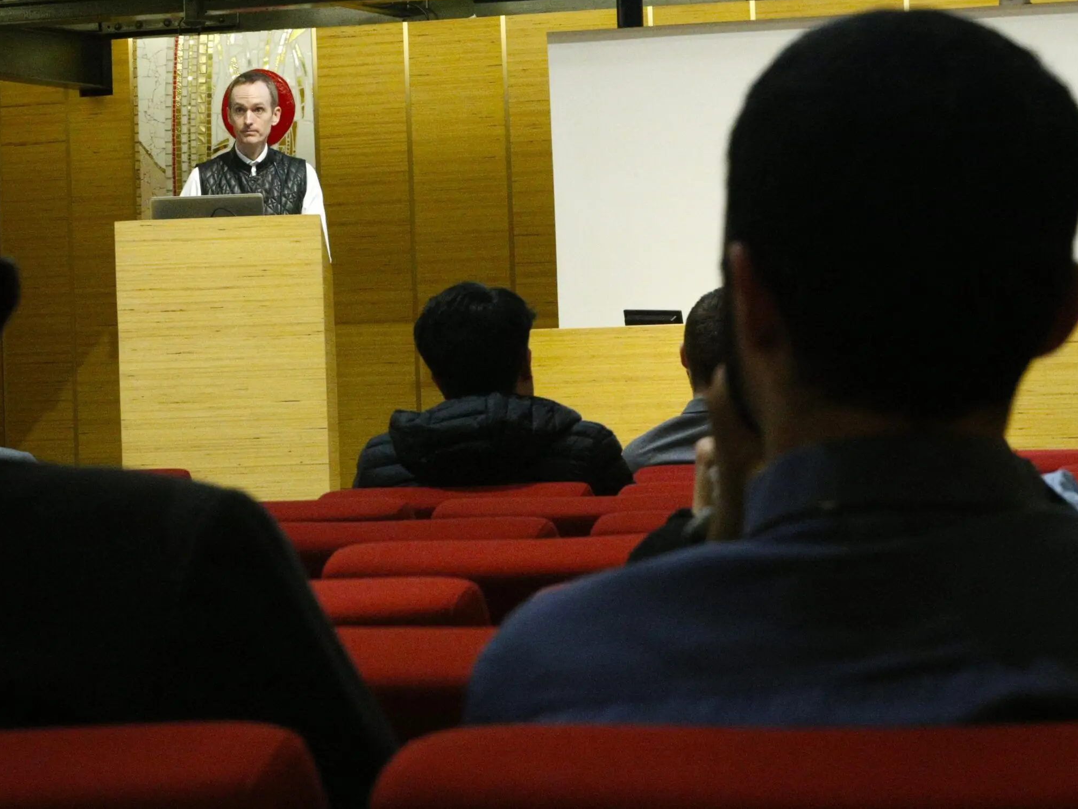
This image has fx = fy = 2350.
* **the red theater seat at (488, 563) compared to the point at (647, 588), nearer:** the point at (647, 588)
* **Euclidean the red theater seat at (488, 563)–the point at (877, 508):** 0.78 m
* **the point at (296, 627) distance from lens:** 3.36 m
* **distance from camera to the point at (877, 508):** 3.26 m
